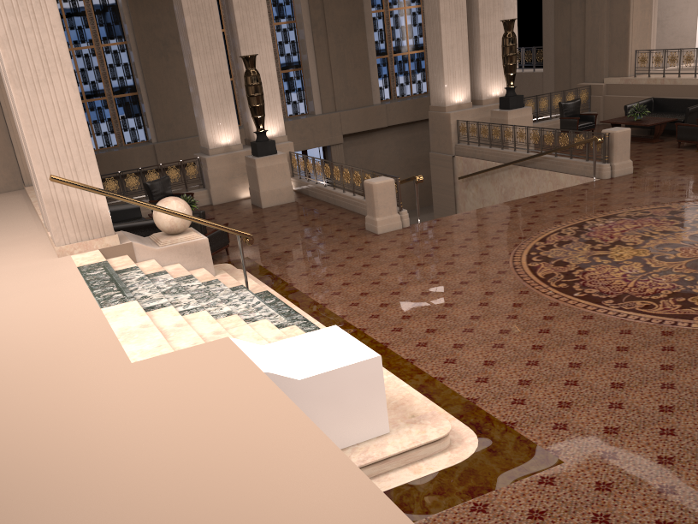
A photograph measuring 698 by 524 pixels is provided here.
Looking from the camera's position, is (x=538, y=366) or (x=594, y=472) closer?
(x=594, y=472)

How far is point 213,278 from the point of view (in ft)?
30.7

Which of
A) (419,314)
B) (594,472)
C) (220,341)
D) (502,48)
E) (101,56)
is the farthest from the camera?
(101,56)

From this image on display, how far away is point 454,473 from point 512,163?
1153 cm

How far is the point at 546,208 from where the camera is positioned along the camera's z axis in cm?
1254

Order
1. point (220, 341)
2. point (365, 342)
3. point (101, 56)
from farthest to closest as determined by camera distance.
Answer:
point (101, 56) > point (365, 342) > point (220, 341)

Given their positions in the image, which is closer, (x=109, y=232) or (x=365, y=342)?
(x=365, y=342)

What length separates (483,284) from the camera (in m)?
9.32

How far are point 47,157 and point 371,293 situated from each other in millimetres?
4098

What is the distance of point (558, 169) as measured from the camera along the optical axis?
49.7 ft

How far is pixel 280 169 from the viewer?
15.3 m

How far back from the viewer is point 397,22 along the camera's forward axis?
25.5 meters

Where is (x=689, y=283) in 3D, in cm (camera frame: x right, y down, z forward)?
(384, 25, 853)

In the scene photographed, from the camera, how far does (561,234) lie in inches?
435

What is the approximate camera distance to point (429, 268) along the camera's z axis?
10208 millimetres

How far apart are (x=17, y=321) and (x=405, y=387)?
3621mm

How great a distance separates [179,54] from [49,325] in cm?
1679

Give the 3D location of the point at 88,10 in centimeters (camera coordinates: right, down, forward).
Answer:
(-703, -669, 2152)

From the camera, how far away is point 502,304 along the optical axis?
8592mm

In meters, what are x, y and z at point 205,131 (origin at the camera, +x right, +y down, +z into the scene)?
(-2.96, -2.66, 16.14)

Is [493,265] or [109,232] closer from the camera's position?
[109,232]

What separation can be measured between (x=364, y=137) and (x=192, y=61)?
1029 centimetres

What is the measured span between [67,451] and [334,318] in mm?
4702
